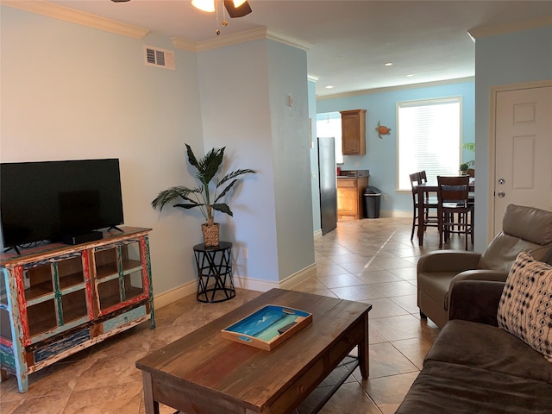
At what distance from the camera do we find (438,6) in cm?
344

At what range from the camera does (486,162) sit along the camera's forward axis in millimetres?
4395

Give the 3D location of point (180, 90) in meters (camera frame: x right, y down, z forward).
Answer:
(-0.93, -1.14, 4.09)

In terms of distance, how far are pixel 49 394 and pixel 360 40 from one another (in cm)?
412

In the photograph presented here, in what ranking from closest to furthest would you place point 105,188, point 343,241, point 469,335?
point 469,335 < point 105,188 < point 343,241

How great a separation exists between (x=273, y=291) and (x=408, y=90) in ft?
20.9

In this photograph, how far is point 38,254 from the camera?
2596 mm

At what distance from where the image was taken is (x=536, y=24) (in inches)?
157

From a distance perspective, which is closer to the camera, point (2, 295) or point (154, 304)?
point (2, 295)

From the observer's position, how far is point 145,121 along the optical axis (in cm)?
373

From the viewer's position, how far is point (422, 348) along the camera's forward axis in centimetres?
287

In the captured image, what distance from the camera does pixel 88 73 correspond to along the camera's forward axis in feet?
10.7

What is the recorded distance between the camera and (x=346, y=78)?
674 centimetres

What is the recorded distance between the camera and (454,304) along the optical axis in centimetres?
232

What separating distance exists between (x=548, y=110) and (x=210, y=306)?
3.79 m

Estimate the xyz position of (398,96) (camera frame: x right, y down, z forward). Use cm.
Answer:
(235, -213, 803)

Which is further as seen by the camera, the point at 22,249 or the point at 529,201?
the point at 529,201

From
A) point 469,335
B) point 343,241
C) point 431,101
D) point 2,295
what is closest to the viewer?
point 469,335

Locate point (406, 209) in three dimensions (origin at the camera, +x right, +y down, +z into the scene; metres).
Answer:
(2.60, 0.04, 8.28)

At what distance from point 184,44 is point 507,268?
3.40 m

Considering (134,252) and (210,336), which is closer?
(210,336)

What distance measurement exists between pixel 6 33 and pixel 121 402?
248 centimetres

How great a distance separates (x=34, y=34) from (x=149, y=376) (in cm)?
250
